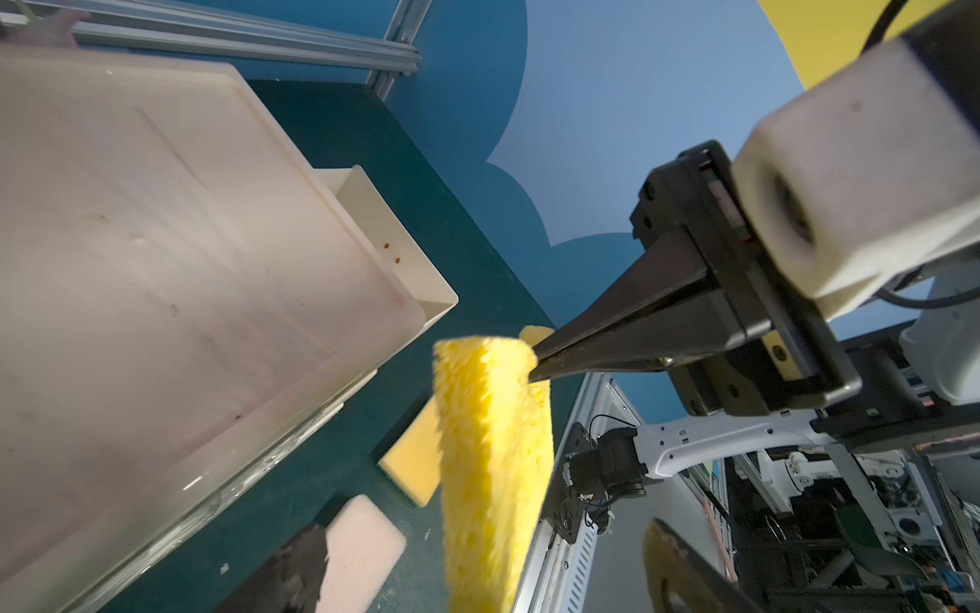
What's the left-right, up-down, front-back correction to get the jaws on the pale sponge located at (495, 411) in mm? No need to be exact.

3 mm right, 26 mm up and 12 mm forward, gripper frame.

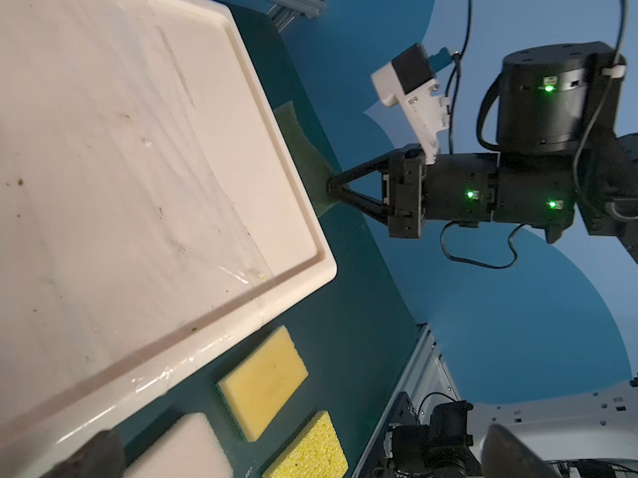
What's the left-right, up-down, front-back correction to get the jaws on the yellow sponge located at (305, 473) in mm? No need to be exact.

6 mm right, 343 mm down and 191 mm forward, gripper frame.

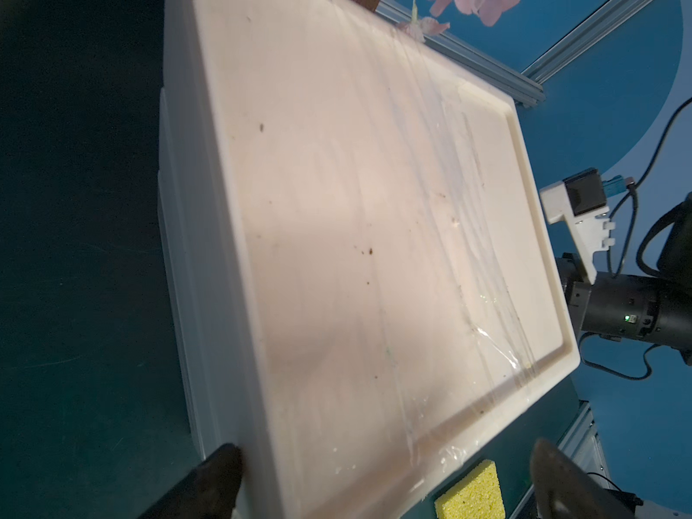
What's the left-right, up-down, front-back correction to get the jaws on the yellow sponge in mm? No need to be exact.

118 mm right, 336 mm down and 160 mm forward, gripper frame.

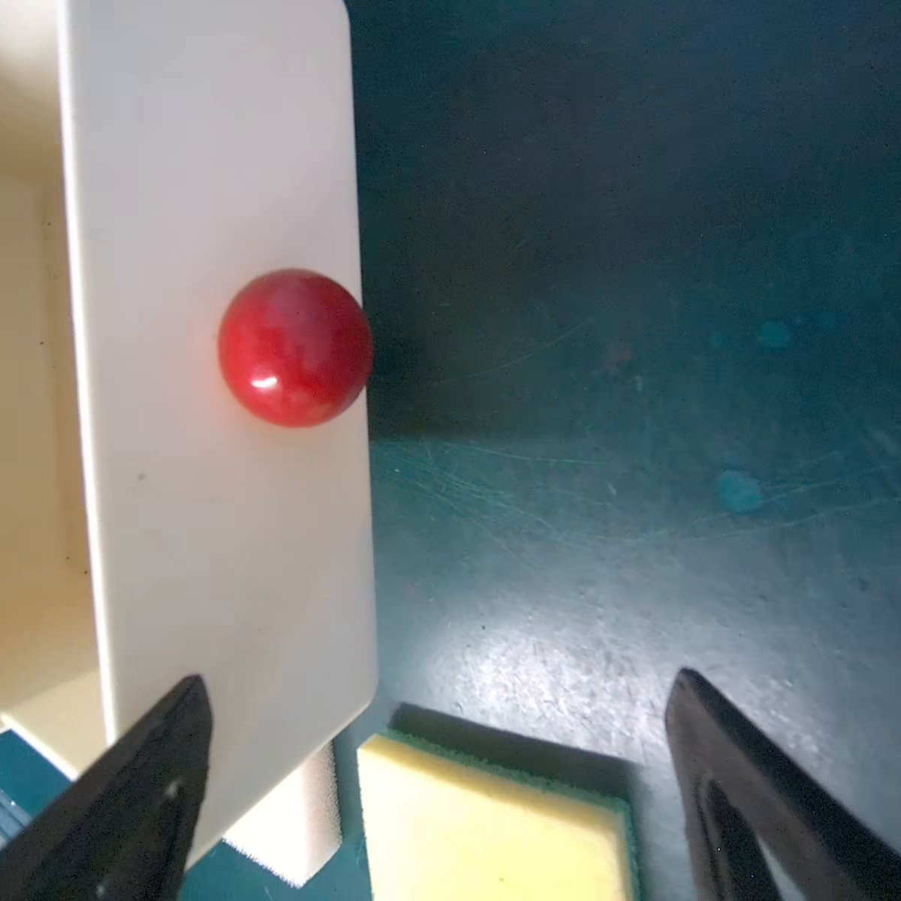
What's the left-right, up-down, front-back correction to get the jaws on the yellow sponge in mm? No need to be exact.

18 mm right, 131 mm down and 48 mm forward, gripper frame.

